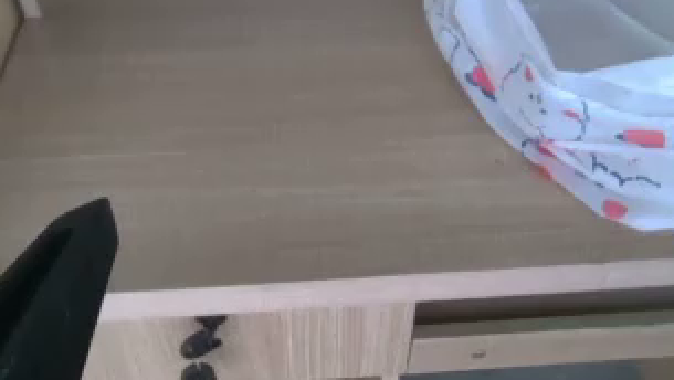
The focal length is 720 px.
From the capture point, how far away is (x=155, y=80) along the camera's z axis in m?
0.602

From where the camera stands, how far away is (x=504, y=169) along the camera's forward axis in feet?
1.758

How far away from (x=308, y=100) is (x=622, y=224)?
25.5cm

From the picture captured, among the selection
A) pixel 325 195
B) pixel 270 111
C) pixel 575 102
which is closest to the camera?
pixel 575 102

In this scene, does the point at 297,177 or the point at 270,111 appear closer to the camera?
the point at 297,177

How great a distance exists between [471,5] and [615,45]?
0.503 ft

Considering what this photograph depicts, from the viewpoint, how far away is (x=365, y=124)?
567mm

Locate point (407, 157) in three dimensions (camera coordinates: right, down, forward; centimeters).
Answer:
(5.2, -2.1, 54.2)

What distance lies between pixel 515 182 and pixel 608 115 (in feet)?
0.301

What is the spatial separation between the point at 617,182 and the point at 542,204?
52mm

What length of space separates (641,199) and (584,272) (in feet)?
0.210

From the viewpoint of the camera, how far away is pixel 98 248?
0.406ft

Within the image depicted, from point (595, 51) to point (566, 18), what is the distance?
0.048 meters

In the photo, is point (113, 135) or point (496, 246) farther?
point (113, 135)

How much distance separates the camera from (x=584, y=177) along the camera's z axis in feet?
1.654

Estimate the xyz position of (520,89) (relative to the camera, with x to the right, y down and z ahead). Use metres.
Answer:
(0.126, -0.067, 0.507)

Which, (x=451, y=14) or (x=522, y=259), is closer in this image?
(x=522, y=259)

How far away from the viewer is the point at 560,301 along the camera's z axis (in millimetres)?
548

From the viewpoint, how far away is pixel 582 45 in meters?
0.622

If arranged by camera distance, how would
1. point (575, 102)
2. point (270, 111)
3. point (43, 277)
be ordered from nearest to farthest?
point (43, 277) → point (575, 102) → point (270, 111)

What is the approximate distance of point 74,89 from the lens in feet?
1.938

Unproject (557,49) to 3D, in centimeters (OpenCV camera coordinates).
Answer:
(18.4, -11.4, 61.8)

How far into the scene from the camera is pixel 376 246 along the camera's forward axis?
481 millimetres
